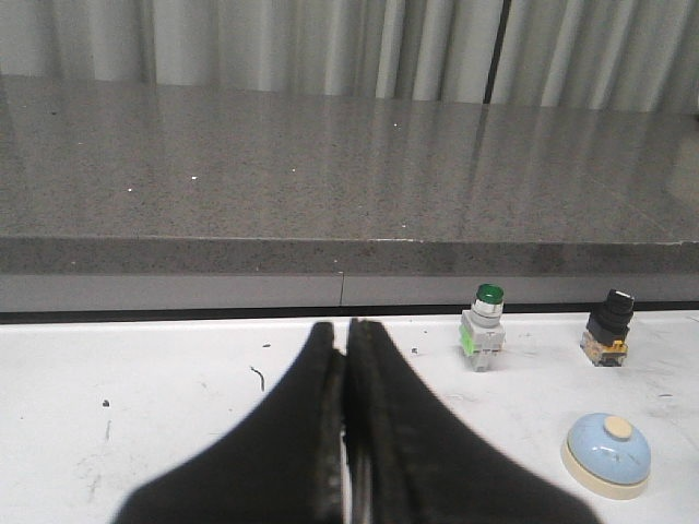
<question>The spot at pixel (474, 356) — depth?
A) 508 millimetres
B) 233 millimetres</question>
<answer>A)</answer>
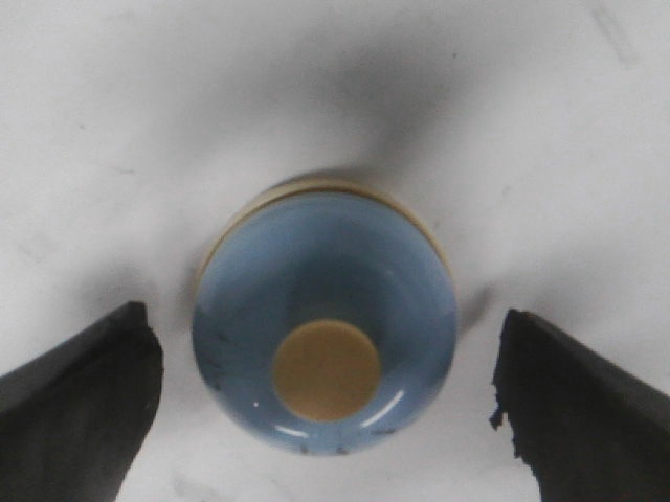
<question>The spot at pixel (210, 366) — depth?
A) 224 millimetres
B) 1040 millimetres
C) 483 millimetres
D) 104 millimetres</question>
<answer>D)</answer>
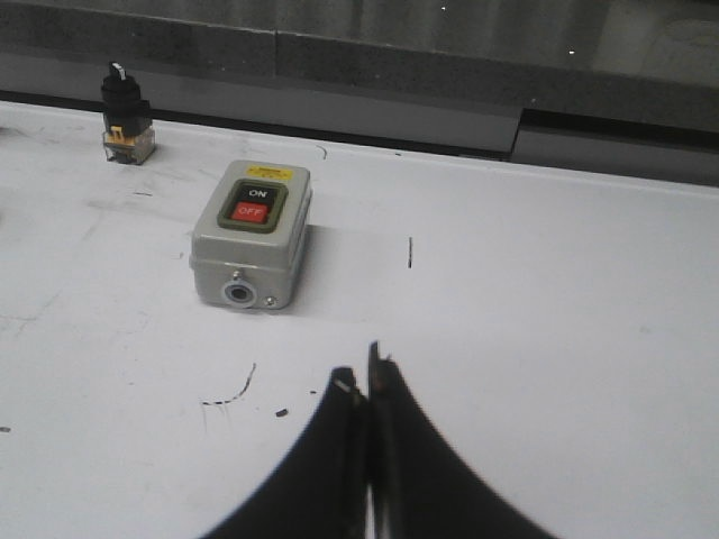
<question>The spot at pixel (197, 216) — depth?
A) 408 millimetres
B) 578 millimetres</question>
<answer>A)</answer>
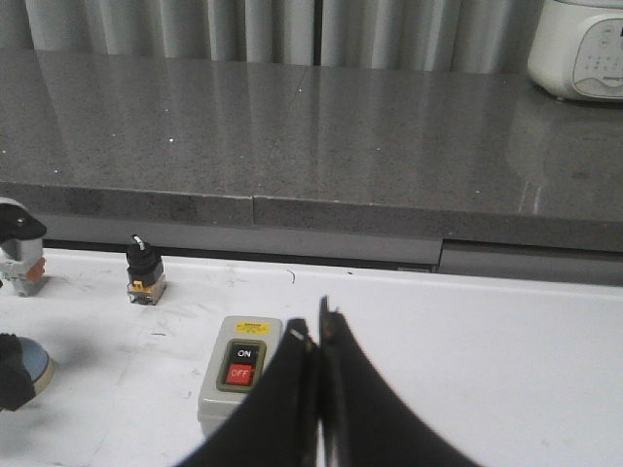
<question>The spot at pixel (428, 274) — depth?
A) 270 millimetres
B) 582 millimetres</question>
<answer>B)</answer>
